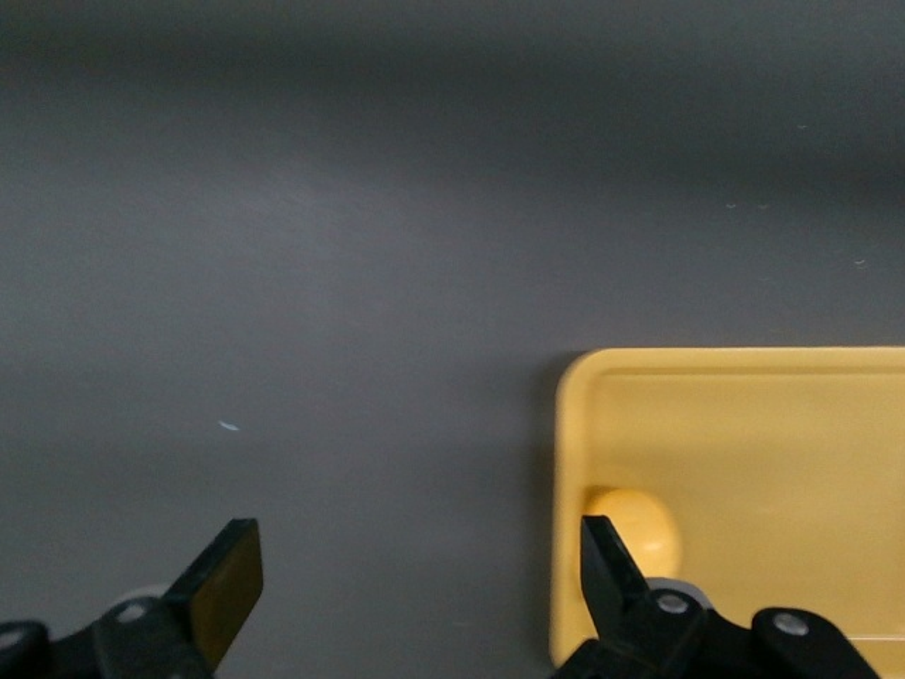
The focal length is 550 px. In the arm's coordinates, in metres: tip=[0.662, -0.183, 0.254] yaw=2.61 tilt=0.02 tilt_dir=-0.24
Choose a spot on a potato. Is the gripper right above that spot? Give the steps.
Potato: at (641, 522)
Where the gripper would land: (451, 395)
Error right in the picture ≈ 0.134 m
Error up in the picture ≈ -0.088 m
Picture right, in the arm's axes = (cos(yaw), sin(yaw)) = (cos(2.61), sin(2.61)) = (-0.862, 0.507)
Picture up, in the arm's axes = (-sin(yaw), cos(yaw)) = (-0.507, -0.862)
Move = error right · picture right + error up · picture up = 0.134 · (-0.862, 0.507) + (-0.088) · (-0.507, -0.862) = (-0.071, 0.144) m
Target = tip + move = (0.662, -0.183) + (-0.071, 0.144) = (0.591, -0.039) m
Length of the move = √((-0.071)² + 0.144²) = 0.161 m
Lined up (within 0.02 m)? 0.161 ≥ 0.02, so no
